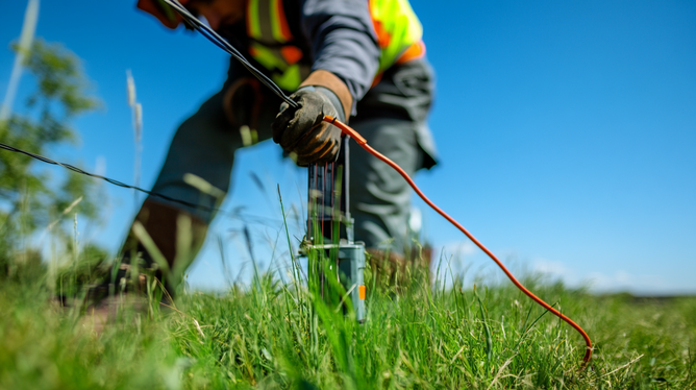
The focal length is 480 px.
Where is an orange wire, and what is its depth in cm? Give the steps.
Location: (458, 226)
Edges: (325, 116), (590, 347)
Size in the image = √((590 - 325)² + (347 - 116)²) = 352 px
Actual size ≈ 50.2 cm
Distance from the camera = focal length × actual size / size in the image = 480 × 50.2 / 352 = 68.5 cm
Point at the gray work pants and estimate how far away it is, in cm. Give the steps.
Location: (367, 172)
Edges: (165, 162), (433, 147)
Size in the image = √((433 - 165)² + (162 - 147)²) = 268 px
Actual size ≈ 59.5 cm
Distance from the camera = focal length × actual size / size in the image = 480 × 59.5 / 268 = 106.6 cm
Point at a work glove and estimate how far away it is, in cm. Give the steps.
Location: (308, 126)
Edges: (307, 87), (311, 163)
Size in the image = √((311 - 307)² + (163 - 87)²) = 76 px
Actual size ≈ 10.5 cm
Distance from the camera = focal length × actual size / size in the image = 480 × 10.5 / 76 = 66.3 cm
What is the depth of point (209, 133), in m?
1.075
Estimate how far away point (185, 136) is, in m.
1.070
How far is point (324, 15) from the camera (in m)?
0.871
